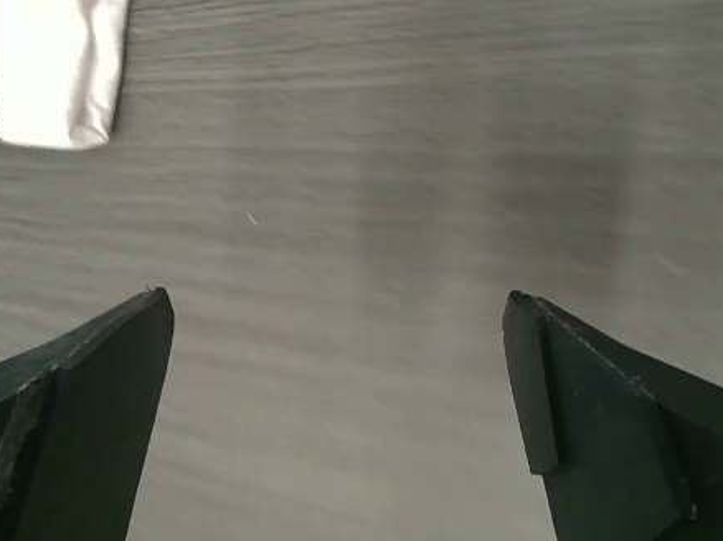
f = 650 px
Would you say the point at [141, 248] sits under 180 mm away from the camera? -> no
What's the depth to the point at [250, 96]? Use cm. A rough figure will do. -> Close to 25 cm.
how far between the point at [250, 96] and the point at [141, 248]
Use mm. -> Approximately 87 mm.
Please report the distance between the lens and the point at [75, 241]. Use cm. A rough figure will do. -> 30 cm, roughly.
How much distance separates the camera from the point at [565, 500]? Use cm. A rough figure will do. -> 12 cm.
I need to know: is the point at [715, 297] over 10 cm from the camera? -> yes
